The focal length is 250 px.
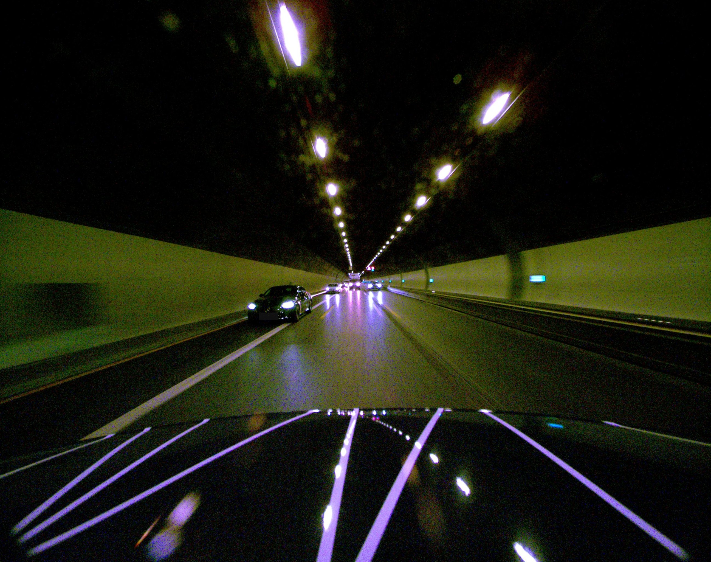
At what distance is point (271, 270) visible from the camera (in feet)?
63.6

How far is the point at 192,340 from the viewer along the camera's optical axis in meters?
7.73

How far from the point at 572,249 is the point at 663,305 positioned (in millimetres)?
3992

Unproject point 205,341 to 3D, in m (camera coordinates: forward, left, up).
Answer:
(7.56, 4.59, -1.74)

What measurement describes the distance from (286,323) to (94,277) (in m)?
5.82

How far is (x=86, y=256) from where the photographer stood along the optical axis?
6.22 meters

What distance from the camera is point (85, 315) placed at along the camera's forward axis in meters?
6.15

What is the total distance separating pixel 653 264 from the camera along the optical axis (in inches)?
333

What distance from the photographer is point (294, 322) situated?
9794mm

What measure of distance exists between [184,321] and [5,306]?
472cm

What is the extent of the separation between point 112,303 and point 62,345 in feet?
5.21

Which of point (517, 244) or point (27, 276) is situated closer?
point (27, 276)

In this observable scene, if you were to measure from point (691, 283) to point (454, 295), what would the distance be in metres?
14.8

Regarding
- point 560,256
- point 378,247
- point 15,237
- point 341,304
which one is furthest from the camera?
point 378,247

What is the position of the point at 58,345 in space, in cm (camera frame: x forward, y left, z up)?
(549, 656, -134)

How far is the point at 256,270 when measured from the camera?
1655 centimetres

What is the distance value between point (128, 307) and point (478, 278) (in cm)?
2156

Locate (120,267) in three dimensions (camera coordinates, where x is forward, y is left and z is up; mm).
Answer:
(7168, 6776, 465)

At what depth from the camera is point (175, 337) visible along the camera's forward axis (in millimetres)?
7797

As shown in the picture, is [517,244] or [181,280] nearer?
[181,280]

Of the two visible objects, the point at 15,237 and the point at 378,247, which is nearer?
the point at 15,237

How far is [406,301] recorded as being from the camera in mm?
18759

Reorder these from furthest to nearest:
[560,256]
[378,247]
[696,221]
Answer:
[378,247] > [560,256] > [696,221]
